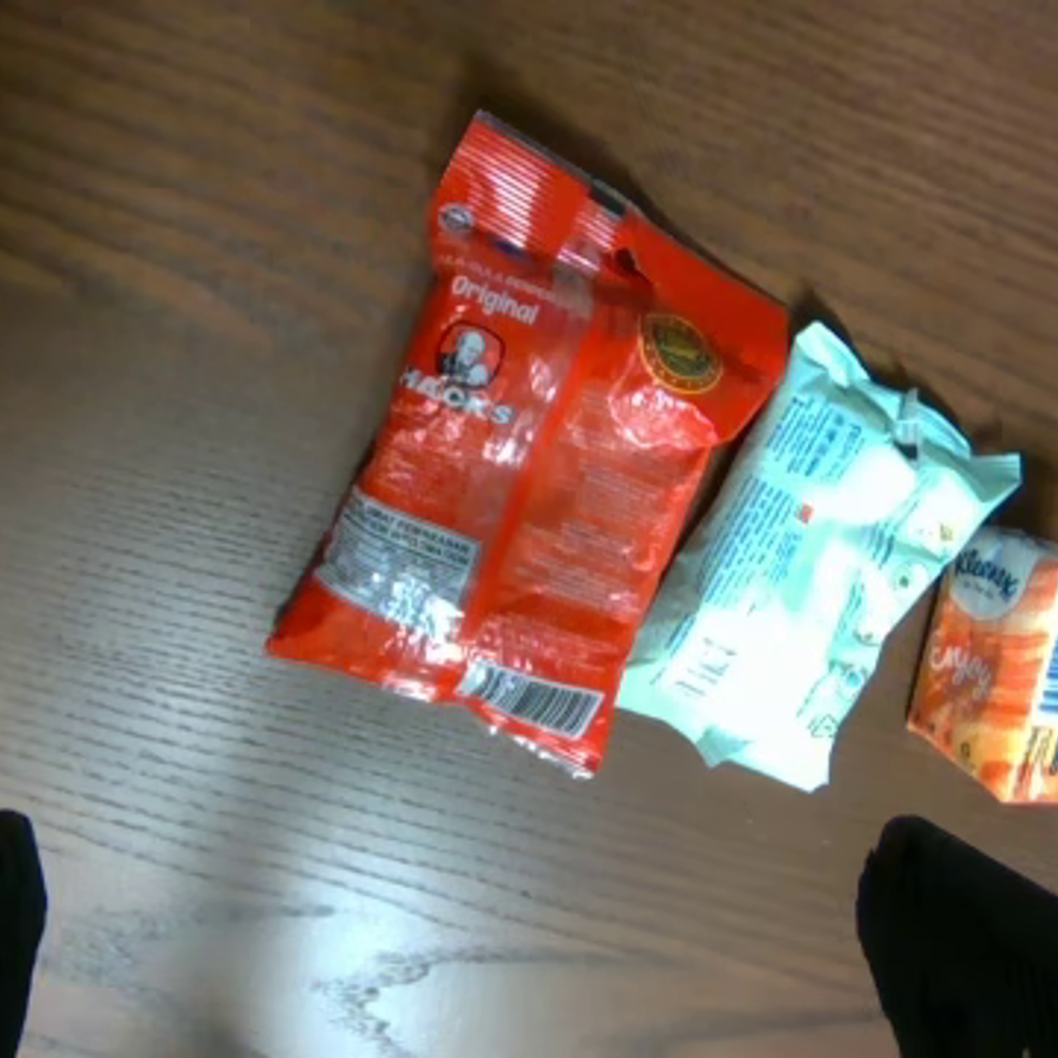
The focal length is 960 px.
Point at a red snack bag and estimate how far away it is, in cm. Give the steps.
Position in the image: (598, 351)
Edges: (446, 702), (635, 211)
Span in pixels = sqrt((635 - 446)**2 + (702 - 211)**2) = 526 px
True span ~ 15.0 cm
Distance = focal length * true span / span in pixels = 960 * 15.0 / 526 = 27.4 cm
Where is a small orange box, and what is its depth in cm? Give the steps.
Position in the image: (1035, 601)
Edges: (979, 780), (1053, 545)
Span in pixels = sqrt((1053 - 979)**2 + (780 - 545)**2) = 246 px
True span ~ 7.4 cm
Distance = focal length * true span / span in pixels = 960 * 7.4 / 246 = 28.9 cm
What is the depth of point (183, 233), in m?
0.28
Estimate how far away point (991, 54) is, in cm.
28.2
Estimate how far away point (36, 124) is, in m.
0.27
